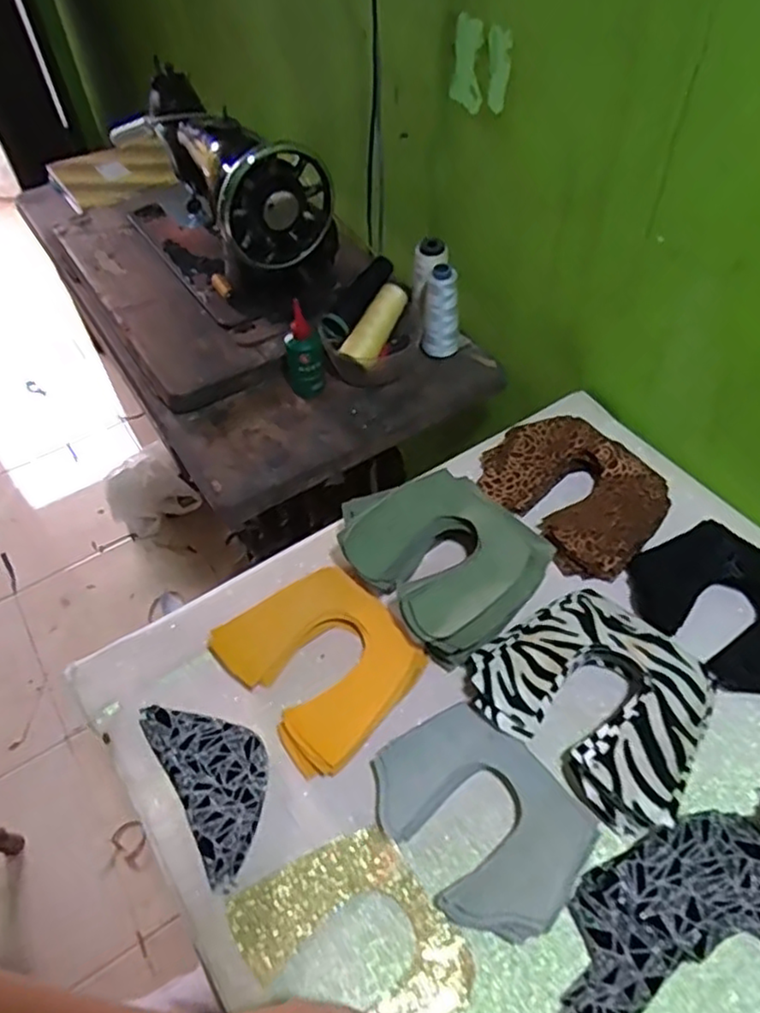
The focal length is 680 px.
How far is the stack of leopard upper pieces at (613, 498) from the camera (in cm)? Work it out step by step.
Endpoints: (512, 427), (639, 553)
Real span ≈ 18.0 cm
Apparent span = √((639 - 512)² + (553 - 427)²) = 179 px
Distance = focal length × real span / apparent span = 680 × 18.0 / 179 = 68.4 cm
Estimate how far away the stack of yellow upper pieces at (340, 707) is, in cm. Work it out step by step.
Endpoints: (237, 616), (348, 763)
Real span ≈ 16.0 cm
Apparent span = √((348 - 237)² + (763 - 616)²) = 184 px
Distance = focal length × real span / apparent span = 680 × 16.0 / 184 = 59.1 cm
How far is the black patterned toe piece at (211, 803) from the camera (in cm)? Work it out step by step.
Endpoints: (150, 705), (230, 887)
Real span ≈ 15.7 cm
Apparent span = √((230 - 150)² + (887 - 705)²) = 199 px
Distance = focal length × real span / apparent span = 680 × 15.7 / 199 = 53.6 cm
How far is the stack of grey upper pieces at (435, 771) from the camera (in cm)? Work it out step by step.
Endpoints: (390, 742), (557, 917)
Real span ≈ 17.9 cm
Apparent span = √((557 - 390)² + (917 - 742)²) = 242 px
Distance = focal length × real span / apparent span = 680 × 17.9 / 242 = 50.3 cm
